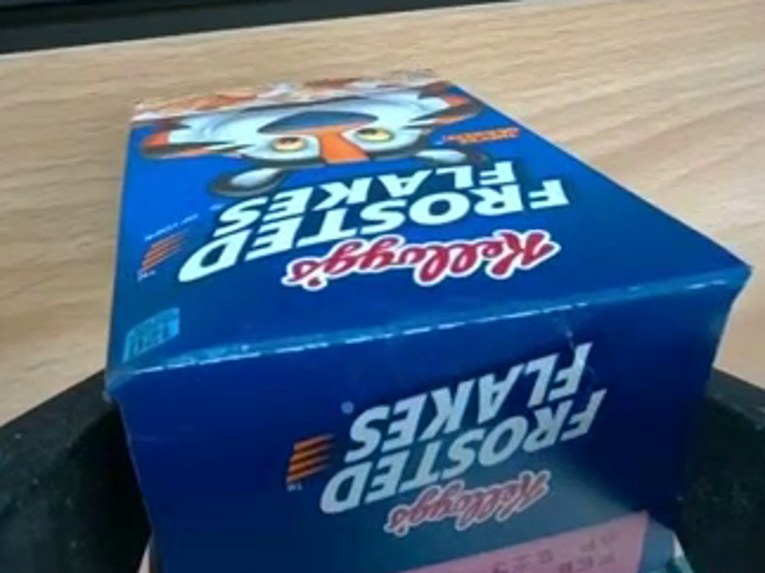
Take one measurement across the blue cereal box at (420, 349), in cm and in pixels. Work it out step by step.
Physical span: about 6.7 cm
Edges: (110, 397), (735, 302)
Apparent span = sqrt((735 - 110)^2 + (397 - 302)^2) = 632 px
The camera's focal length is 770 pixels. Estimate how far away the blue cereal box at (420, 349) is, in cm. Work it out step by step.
Depth = focal length * physical span / apparent span = 770 * 6.7 / 632 = 8.2 cm
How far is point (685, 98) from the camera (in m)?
0.271
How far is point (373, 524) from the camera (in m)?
0.090
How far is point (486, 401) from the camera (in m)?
0.085
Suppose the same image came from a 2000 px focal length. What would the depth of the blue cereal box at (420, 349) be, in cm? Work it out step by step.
Depth = focal length * physical span / apparent span = 2000 * 6.7 / 632 = 21.2 cm
